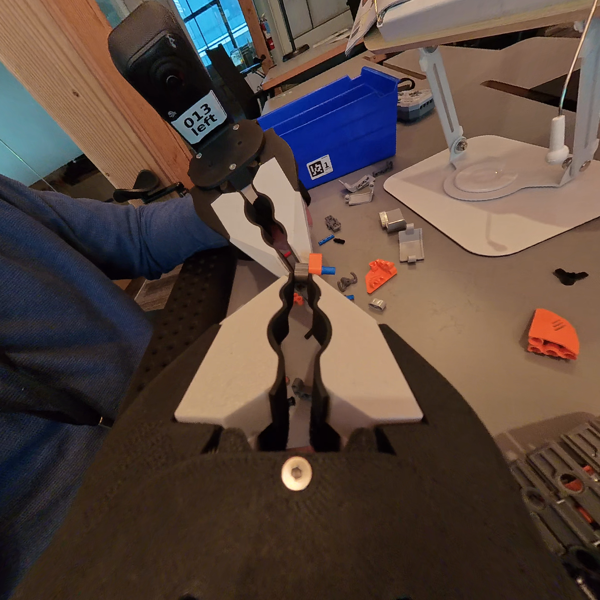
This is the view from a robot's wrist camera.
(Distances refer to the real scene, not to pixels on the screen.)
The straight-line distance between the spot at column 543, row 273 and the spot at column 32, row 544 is 48.4 cm.
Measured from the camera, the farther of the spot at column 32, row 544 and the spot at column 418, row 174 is the spot at column 418, row 174.
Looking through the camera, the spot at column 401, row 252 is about 28.2 cm away.
